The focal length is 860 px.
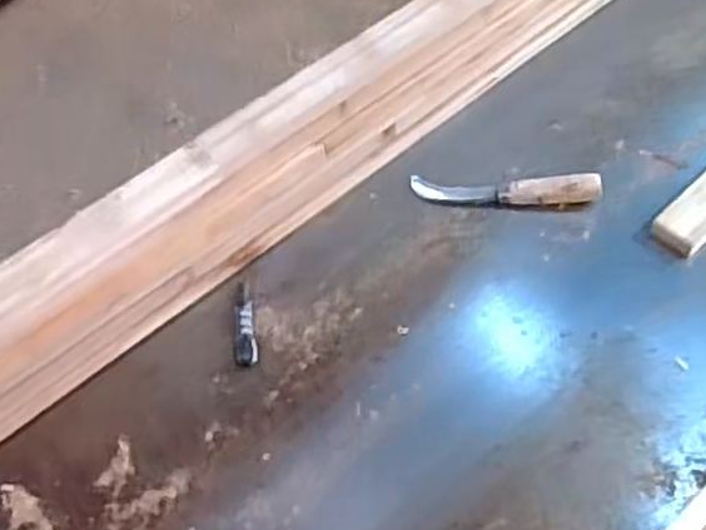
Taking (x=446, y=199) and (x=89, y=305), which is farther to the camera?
(x=446, y=199)

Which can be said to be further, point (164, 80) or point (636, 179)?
point (164, 80)

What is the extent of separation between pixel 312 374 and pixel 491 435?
16.2 cm

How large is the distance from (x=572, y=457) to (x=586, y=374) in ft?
0.25

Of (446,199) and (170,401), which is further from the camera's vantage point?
(446,199)

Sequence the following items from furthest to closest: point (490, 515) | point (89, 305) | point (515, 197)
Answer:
point (515, 197) → point (89, 305) → point (490, 515)

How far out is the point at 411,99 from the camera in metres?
0.83

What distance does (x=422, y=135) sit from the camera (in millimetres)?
882

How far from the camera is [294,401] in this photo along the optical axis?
0.73 metres

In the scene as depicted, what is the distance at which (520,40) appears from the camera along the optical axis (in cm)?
89.5

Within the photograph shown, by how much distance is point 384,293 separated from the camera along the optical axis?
782 mm

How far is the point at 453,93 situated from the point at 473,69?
1.23 inches

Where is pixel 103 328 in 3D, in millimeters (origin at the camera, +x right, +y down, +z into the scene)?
(-213, 55, 748)

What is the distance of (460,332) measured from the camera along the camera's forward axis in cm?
75.0

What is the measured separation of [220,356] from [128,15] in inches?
66.81

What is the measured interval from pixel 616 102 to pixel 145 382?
54.8cm

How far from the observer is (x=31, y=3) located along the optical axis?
230.1cm

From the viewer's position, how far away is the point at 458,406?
0.71m

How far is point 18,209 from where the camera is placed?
1898mm

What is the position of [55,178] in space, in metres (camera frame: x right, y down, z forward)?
(-0.658, -0.192, 1.946)

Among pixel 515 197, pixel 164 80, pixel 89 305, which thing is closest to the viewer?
pixel 89 305

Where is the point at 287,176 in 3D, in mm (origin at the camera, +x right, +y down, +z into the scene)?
(-59, -81, 784)

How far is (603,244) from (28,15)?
1.94 metres
